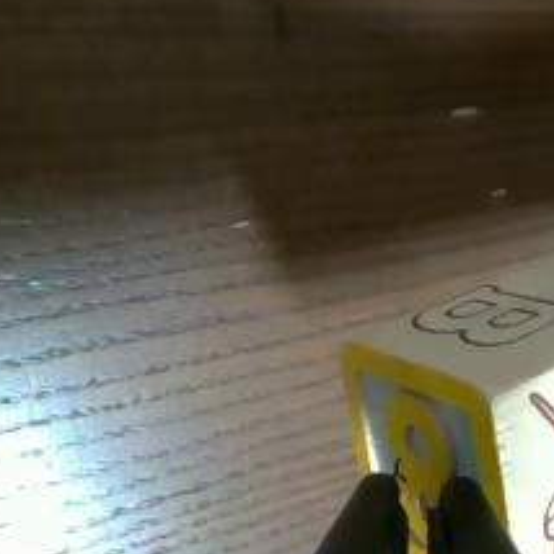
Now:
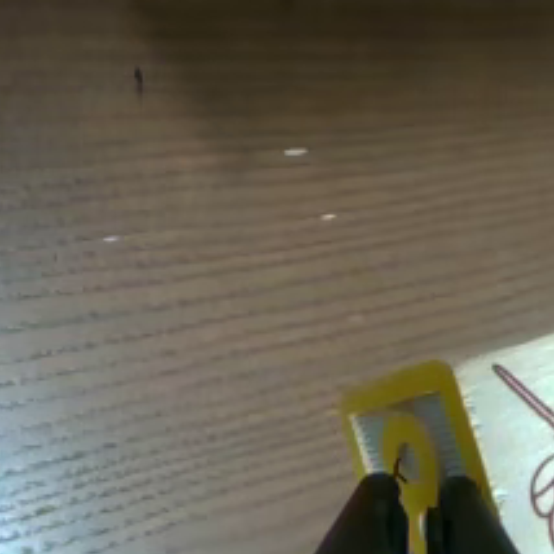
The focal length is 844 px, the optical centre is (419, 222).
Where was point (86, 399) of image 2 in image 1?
[209, 421]
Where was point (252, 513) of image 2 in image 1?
hidden
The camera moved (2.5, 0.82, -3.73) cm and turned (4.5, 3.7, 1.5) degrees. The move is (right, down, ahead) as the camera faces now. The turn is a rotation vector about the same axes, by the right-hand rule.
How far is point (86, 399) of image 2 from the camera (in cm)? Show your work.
Same point in image 1: (209, 421)
Lens distortion: small
Without the rotation = (209, 421) rotated by (-4.5, -3.7, -1.5) degrees = (151, 503)
Parallax in y = 503 - 399 = 104 px
Pixels from centre = 503 - 222 = 281 px
Depth = (focal length · move down - pixels from centre · move ahead) / parallax = (844 · 0.82 - 281 · (-3.73)) / 104 = (692.08 - (-1048.13)) / 104 = 1740.21 / 104 = 16.7 cm
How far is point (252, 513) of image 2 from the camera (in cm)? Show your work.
Same point in image 1: hidden, so can't triangulate
Depth ≈ 19.8 cm
